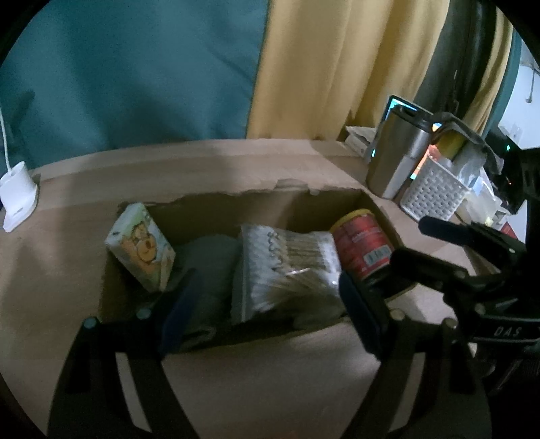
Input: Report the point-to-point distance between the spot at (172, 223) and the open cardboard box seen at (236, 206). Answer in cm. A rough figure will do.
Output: 6
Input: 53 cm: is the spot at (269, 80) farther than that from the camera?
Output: no
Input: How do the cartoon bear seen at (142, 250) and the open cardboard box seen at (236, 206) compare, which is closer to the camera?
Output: cartoon bear
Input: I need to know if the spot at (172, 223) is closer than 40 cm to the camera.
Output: yes
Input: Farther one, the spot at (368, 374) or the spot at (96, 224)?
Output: spot at (96, 224)
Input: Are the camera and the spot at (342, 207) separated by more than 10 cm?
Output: yes
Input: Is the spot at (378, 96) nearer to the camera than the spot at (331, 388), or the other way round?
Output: spot at (331, 388)
